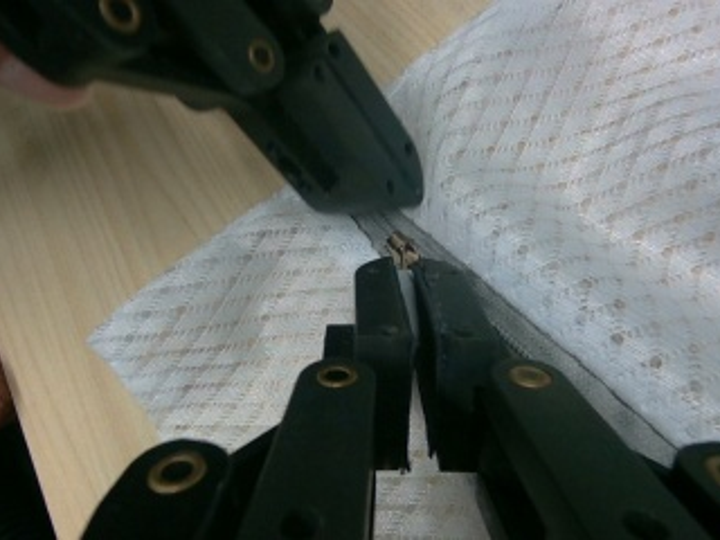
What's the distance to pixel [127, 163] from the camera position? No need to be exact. 0.15 m
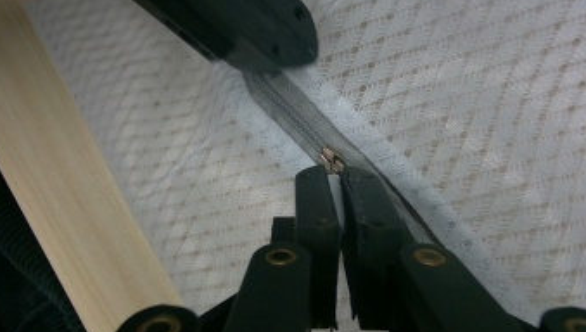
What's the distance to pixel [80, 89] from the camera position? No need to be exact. 0.15 m
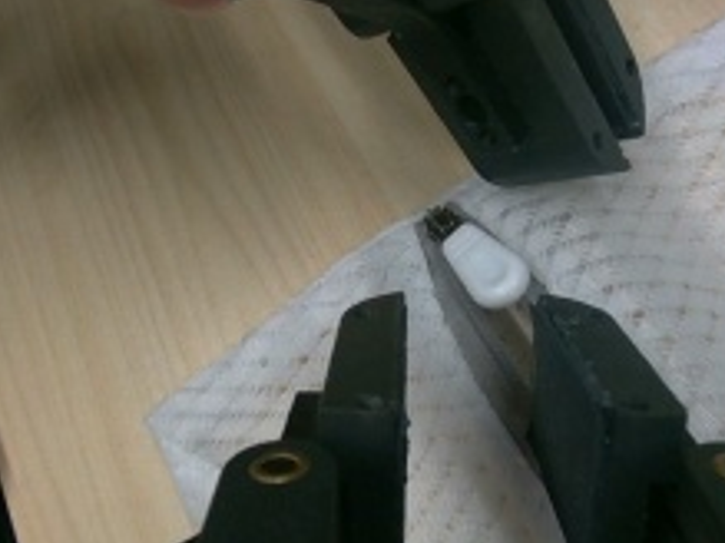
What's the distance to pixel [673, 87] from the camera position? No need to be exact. 0.14 m
